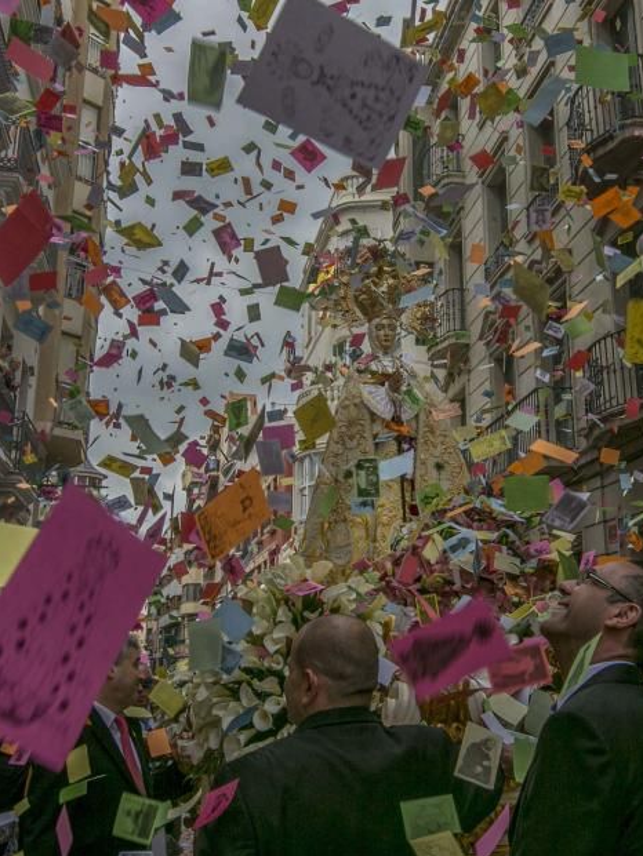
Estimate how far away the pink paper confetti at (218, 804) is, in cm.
216.0
